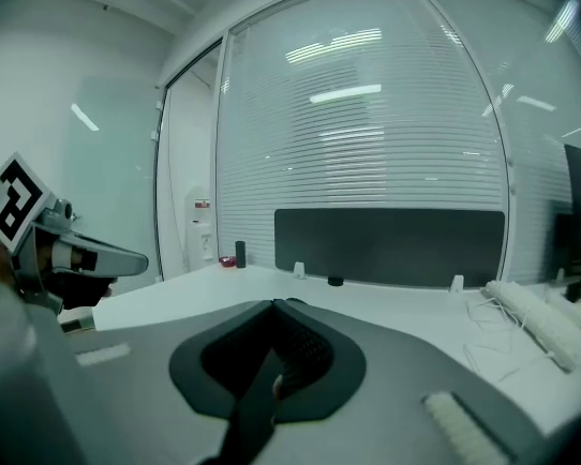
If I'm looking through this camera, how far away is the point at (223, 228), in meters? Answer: 0.774
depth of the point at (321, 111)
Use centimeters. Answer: 50.3
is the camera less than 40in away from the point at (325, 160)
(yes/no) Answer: yes
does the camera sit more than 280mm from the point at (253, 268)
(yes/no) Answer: yes
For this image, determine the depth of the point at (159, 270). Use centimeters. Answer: 122.6
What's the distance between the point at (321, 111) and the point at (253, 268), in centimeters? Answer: 67.8
